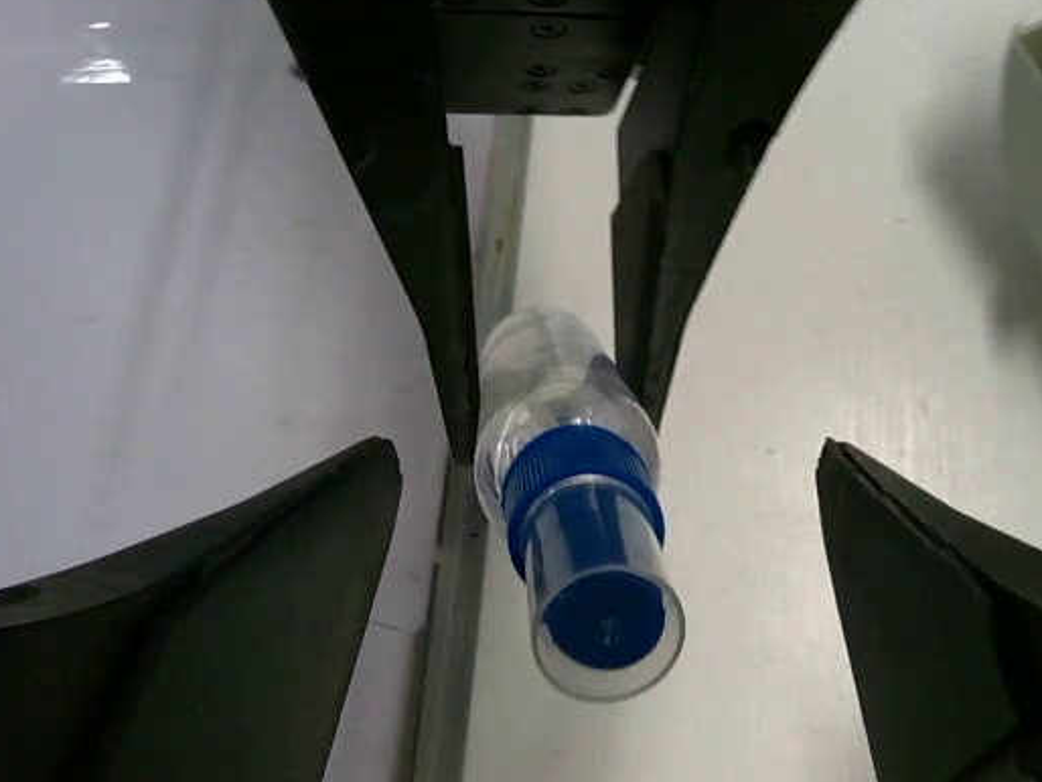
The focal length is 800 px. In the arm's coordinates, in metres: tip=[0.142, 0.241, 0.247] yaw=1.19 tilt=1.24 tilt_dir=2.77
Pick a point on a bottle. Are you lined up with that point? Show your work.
Bottle: at (566, 460)
Spot straight below the gripper: (607, 460)
Error right in the image ≈ -0.003 m
Error up in the image ≈ -0.008 m
Image right, in the arm's axes = (cos(yaw), sin(yaw)) = (cos(1.19), sin(1.19)) = (0.372, 0.928)
Image up, in the arm's axes = (-sin(yaw), cos(yaw)) = (-0.928, 0.372)
Move = error right · image right + error up · image up = -0.003 · (0.372, 0.928) + (-0.008) · (-0.928, 0.372) = (0.006, -0.006) m
New position = tip + move = (0.142, 0.241) + (0.006, -0.006) = (0.148, 0.235) m
Distance to move = √(0.006² + (-0.006)²) = 0.008 m
Lined up (within 0.02 m)? 0.008 < 0.02, so yes
